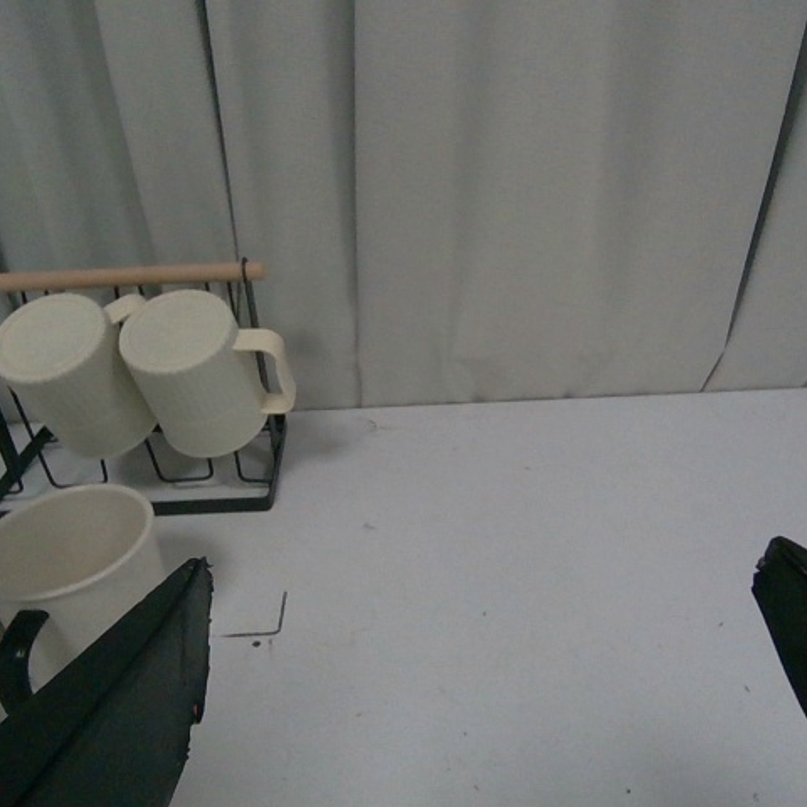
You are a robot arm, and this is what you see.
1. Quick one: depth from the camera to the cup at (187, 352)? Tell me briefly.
About 0.427 m.
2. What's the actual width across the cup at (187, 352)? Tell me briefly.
Somewhere near 0.095 m.
